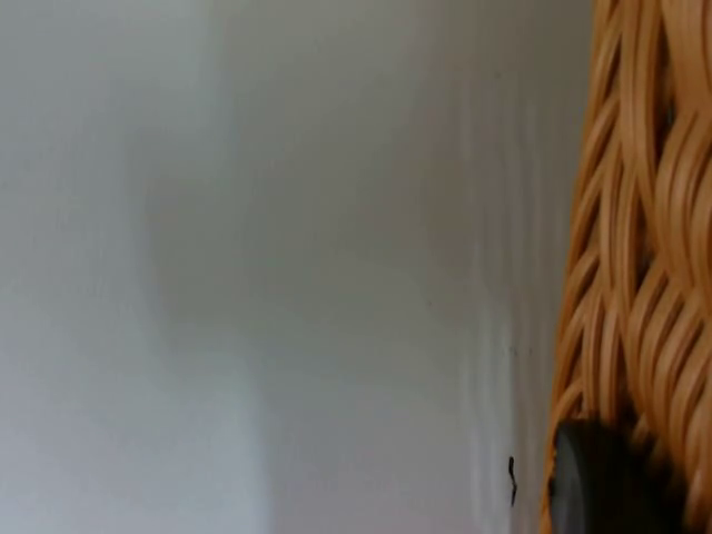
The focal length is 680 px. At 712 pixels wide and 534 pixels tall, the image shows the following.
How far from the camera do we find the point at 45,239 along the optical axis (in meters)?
0.120

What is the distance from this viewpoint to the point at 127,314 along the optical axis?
0.420 ft

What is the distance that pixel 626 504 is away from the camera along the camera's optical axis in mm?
98

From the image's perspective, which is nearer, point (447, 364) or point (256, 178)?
point (256, 178)

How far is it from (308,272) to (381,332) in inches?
0.85

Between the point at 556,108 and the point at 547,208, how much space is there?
0.021m

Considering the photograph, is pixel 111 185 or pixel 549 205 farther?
pixel 549 205

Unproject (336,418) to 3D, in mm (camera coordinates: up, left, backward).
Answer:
(-30, 5, -148)

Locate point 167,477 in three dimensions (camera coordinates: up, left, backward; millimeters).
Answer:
(-40, 39, -138)

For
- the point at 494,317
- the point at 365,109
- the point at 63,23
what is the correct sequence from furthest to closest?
the point at 494,317 → the point at 365,109 → the point at 63,23

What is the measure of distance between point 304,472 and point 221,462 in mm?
18

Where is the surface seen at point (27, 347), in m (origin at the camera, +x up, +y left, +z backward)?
(-0.012, 0.060, -0.123)

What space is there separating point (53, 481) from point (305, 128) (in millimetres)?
82

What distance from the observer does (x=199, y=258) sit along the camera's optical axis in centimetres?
13.1

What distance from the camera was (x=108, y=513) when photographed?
0.443 feet

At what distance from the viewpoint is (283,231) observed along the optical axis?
13.5cm

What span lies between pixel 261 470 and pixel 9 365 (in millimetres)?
53

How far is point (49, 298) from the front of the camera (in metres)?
0.123

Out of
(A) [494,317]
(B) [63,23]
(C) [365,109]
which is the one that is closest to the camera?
(B) [63,23]

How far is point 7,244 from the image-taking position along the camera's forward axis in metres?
0.118

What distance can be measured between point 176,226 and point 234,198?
0.039ft

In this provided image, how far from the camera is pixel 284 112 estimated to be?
130mm

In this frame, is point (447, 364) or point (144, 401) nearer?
point (144, 401)
